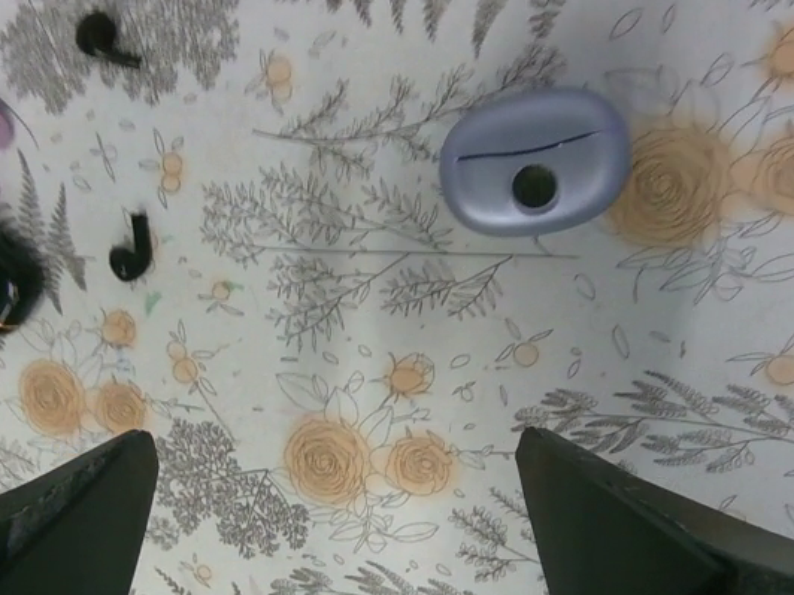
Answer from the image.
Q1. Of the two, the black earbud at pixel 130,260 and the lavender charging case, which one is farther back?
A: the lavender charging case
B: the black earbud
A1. B

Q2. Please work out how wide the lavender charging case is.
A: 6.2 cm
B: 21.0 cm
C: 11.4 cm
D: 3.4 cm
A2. A

